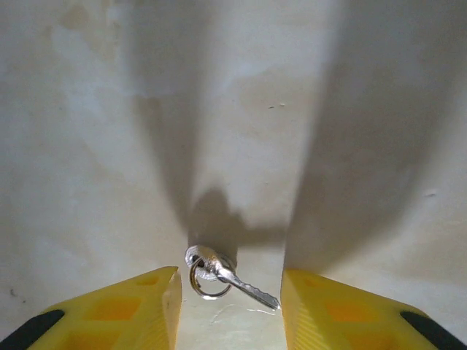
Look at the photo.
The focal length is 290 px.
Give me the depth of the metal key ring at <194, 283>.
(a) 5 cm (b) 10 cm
(b) 10 cm
